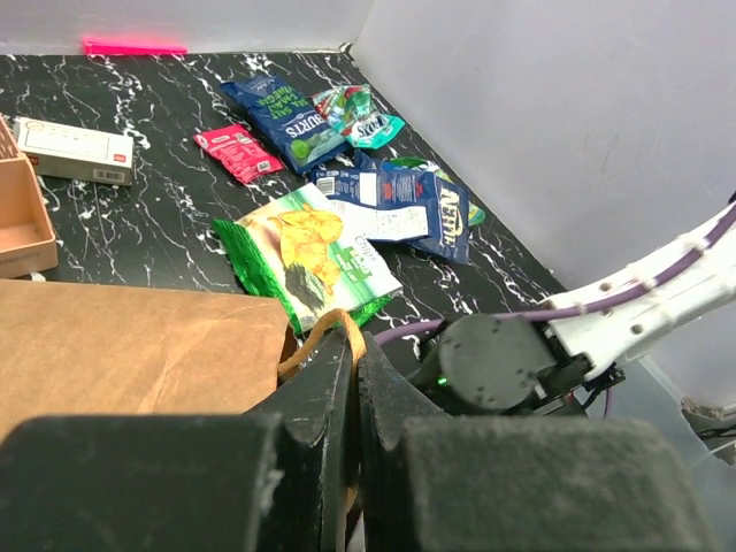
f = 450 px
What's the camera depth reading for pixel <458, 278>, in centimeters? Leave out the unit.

70.8

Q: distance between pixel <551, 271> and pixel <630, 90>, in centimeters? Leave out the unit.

32.9

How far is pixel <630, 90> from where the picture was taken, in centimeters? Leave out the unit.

68.6

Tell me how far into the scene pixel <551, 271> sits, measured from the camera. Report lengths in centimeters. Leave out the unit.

85.4

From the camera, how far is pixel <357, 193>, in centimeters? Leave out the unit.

66.1

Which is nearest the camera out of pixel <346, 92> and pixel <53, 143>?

pixel <53, 143>

